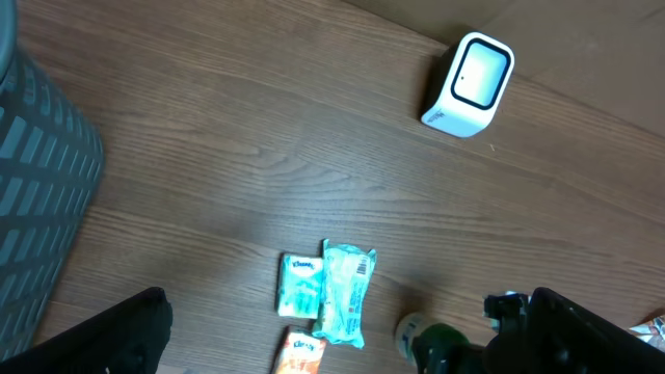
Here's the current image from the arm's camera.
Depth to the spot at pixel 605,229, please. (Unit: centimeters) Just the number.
59.3
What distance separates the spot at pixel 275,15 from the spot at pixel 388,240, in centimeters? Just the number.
35.7
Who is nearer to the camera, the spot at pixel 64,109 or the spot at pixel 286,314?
spot at pixel 64,109
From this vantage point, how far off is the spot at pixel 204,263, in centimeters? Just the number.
41.8
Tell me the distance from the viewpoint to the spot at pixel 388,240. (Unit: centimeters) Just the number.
48.4
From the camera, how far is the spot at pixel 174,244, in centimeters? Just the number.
41.1
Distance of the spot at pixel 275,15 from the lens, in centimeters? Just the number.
47.4
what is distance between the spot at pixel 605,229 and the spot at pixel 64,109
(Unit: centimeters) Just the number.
78.9
